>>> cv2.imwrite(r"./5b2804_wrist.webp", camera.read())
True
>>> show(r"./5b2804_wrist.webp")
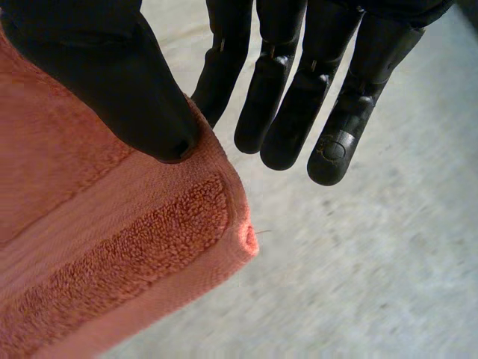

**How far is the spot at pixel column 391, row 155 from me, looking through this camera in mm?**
Depth: 747 mm.

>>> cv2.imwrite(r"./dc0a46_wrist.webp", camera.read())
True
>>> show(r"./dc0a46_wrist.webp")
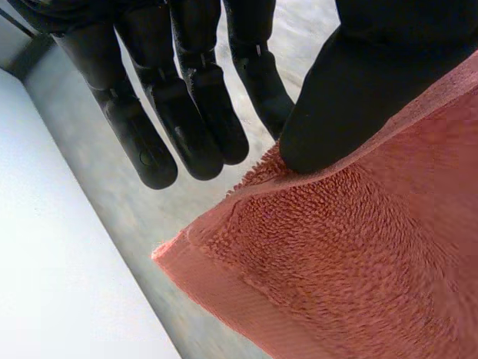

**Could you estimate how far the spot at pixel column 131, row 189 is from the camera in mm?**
It's roughly 761 mm from the lens.

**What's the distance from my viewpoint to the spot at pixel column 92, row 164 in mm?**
Maybe 845 mm.

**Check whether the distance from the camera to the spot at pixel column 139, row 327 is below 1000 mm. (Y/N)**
Y.

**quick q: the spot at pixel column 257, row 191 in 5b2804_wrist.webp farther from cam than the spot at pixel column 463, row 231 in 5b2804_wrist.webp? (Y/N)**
N.

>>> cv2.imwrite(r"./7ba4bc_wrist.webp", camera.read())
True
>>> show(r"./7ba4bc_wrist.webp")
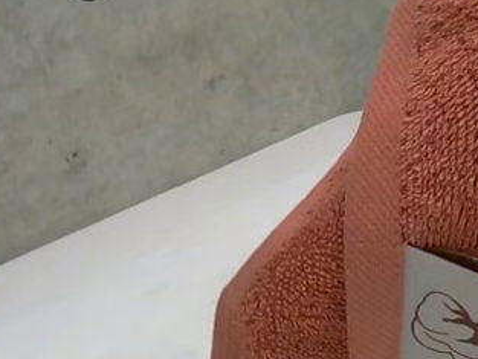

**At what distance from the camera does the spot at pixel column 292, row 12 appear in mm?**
Its depth is about 862 mm.

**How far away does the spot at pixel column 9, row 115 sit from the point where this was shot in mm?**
I'd say 627 mm.

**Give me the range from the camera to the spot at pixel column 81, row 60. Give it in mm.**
670 mm.

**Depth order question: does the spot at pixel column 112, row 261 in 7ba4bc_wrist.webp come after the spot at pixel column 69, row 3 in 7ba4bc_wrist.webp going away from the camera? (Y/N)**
N.

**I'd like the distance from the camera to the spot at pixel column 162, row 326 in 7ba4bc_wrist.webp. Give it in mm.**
Depth: 369 mm.

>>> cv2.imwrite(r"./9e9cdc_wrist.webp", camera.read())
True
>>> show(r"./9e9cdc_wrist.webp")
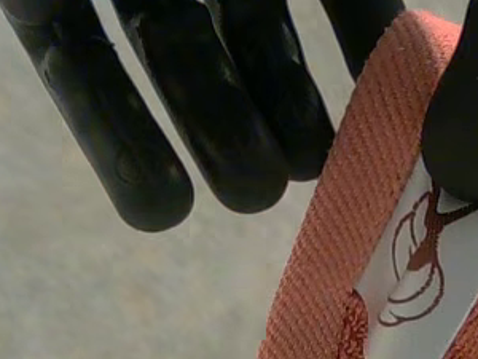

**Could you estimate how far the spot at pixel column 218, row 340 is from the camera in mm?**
Around 727 mm.

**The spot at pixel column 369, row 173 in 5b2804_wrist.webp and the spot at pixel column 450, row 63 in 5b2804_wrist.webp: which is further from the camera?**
The farther one is the spot at pixel column 450, row 63 in 5b2804_wrist.webp.

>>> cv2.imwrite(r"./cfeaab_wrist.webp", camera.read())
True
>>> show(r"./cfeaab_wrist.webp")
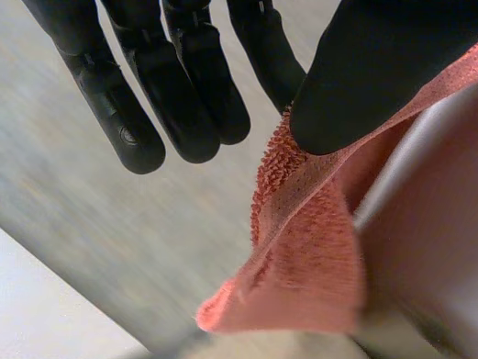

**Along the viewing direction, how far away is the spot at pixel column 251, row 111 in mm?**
It's 611 mm away.

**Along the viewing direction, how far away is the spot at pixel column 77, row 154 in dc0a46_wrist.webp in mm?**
876 mm or so.

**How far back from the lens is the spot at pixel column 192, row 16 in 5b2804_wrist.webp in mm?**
The spot at pixel column 192, row 16 in 5b2804_wrist.webp sits about 663 mm away.

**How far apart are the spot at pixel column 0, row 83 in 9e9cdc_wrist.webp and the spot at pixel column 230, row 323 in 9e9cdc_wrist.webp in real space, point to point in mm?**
Best guess: 358 mm.

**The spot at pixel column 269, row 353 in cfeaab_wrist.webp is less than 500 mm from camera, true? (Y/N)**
Y.

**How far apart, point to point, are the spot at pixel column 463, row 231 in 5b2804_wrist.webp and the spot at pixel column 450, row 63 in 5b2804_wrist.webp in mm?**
Estimated: 537 mm.

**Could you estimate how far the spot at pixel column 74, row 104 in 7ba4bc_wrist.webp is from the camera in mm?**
Around 667 mm.

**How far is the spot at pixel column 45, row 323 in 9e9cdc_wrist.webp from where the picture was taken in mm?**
Roughly 710 mm from the viewpoint.

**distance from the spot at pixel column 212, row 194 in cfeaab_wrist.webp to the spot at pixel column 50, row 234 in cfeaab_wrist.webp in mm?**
Approximately 280 mm.

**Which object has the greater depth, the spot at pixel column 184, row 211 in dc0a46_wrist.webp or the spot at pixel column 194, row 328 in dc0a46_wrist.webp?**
The spot at pixel column 184, row 211 in dc0a46_wrist.webp.

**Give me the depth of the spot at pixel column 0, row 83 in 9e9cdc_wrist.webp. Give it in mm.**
It's about 696 mm away.

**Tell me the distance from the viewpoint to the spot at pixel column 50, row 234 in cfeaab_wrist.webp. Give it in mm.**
The depth is 601 mm.

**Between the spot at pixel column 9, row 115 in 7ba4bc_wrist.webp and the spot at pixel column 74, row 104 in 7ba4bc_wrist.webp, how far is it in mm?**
About 66 mm.

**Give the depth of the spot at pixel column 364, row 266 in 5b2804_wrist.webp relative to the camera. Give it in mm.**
Roughly 633 mm.

